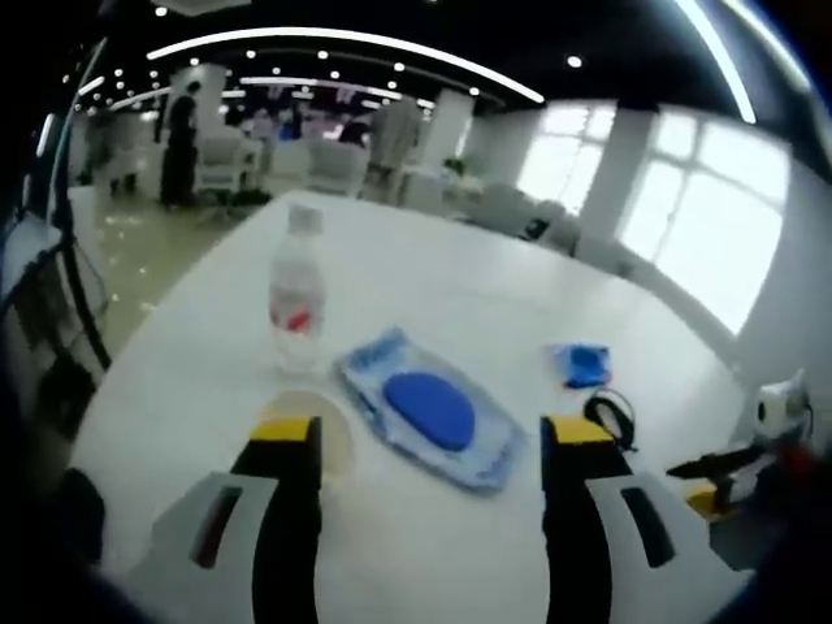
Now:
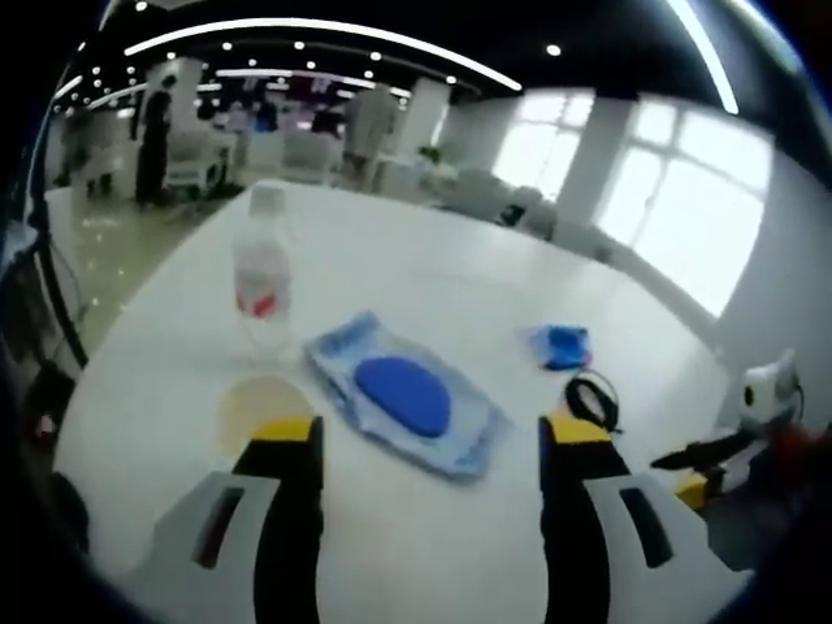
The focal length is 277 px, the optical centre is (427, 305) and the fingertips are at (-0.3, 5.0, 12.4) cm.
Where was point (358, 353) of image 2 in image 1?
[387, 368]
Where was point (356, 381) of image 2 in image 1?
[385, 395]
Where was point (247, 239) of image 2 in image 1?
[285, 256]
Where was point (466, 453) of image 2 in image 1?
[488, 466]
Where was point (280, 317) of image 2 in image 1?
[313, 333]
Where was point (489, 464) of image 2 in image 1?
[509, 478]
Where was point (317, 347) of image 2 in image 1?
[348, 362]
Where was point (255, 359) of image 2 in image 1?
[285, 371]
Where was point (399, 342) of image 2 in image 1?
[426, 357]
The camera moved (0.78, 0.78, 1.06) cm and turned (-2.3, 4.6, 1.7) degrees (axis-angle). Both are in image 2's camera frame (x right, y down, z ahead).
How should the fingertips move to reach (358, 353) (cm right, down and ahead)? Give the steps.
In image 1: (387, 368)
Lens distortion: small
Without the rotation = (387, 368) rotated by (2.3, -4.6, -1.7) degrees = (366, 359)
Parallax in x = 366 - 358 = 8 px, too small to triangulate
Depth: about 28.8 cm
Right of the camera: about -7.4 cm
Down from the camera: about 5.2 cm
Offset = (right, down, depth) - fingertips = (-7.4, 5.2, 28.8) - (-0.3, 5.0, 12.4) = (-7.1, 0.2, 16.4) cm
Would the fingertips close on that exact spot? no
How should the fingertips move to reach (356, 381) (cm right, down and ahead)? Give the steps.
In image 1: (385, 395)
Lens distortion: small
Without the rotation = (385, 395) rotated by (2.3, -4.6, -1.7) degrees = (365, 386)
Parallax in x = 365 - 356 = 9 px, too small to triangulate
Depth: about 25.9 cm
Right of the camera: about -6.9 cm
Down from the camera: about 7.5 cm
Offset = (right, down, depth) - fingertips = (-6.9, 7.5, 25.9) - (-0.3, 5.0, 12.4) = (-6.6, 2.5, 13.5) cm
Would the fingertips close on that exact spot? no
